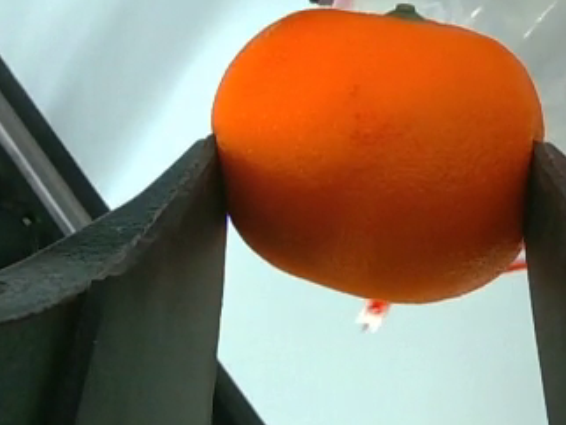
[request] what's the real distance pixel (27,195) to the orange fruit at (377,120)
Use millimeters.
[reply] 453
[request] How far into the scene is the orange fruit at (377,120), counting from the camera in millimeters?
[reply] 125
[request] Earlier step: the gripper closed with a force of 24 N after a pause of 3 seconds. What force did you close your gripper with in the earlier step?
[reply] 24 N
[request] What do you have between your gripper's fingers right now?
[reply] An orange fruit
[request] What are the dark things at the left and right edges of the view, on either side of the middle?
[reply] Your gripper's fingers
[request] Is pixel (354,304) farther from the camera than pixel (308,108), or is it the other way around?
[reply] pixel (354,304)
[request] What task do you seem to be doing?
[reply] Picking up or moving a piece of fruit.
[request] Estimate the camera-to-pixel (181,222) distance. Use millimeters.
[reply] 110
